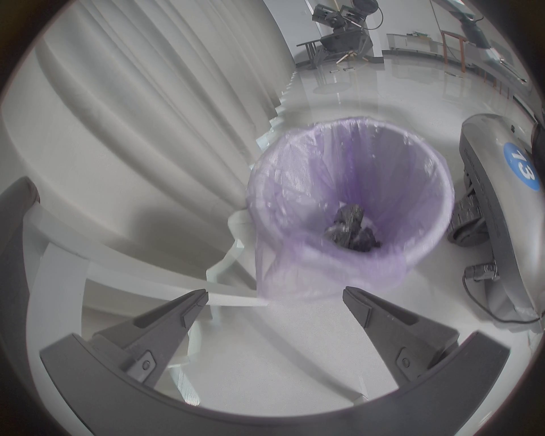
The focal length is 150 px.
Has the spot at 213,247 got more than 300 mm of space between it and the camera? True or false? True
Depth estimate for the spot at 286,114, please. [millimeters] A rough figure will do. 675
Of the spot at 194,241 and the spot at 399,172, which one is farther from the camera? spot at 194,241
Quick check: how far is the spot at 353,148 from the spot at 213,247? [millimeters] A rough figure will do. 448
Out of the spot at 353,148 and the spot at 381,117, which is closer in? spot at 353,148
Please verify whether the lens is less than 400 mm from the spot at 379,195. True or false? True
